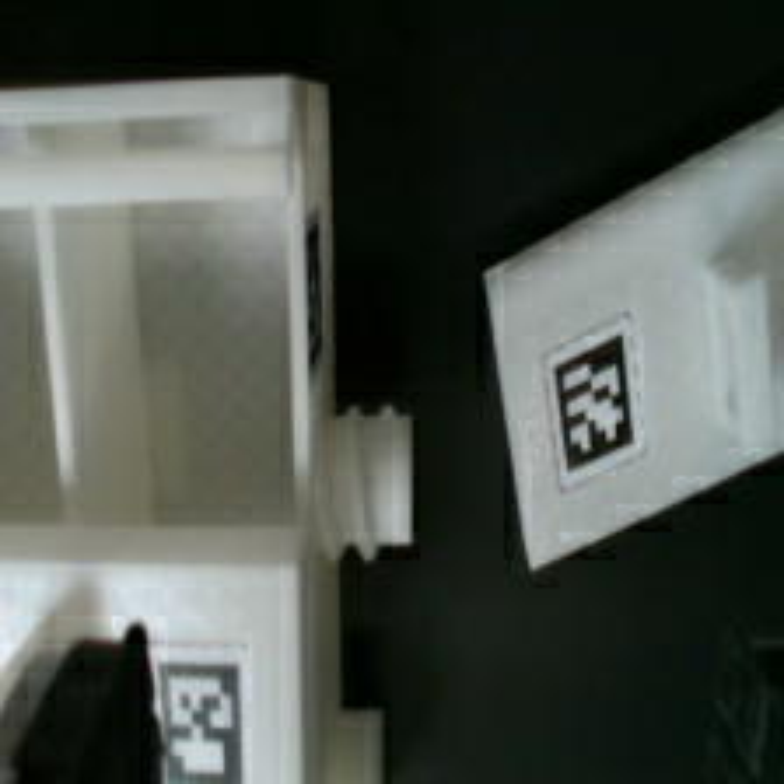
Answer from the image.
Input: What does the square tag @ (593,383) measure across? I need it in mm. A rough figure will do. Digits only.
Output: 26
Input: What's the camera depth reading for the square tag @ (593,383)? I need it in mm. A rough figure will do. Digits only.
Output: 167
